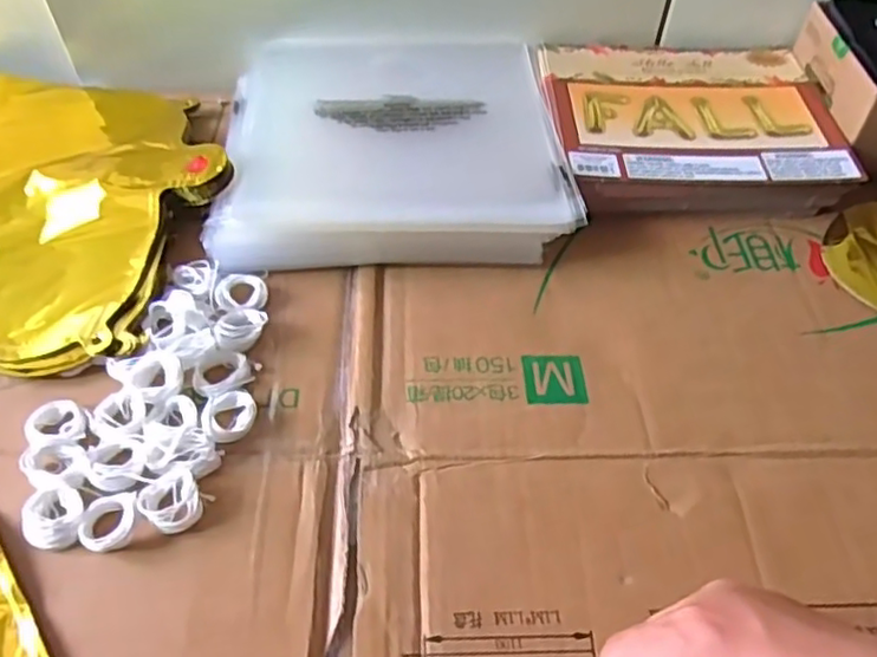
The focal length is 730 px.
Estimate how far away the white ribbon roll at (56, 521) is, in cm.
34.3
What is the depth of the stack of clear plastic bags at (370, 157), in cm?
50.5
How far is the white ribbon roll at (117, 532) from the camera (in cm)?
34.1
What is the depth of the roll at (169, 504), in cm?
34.9
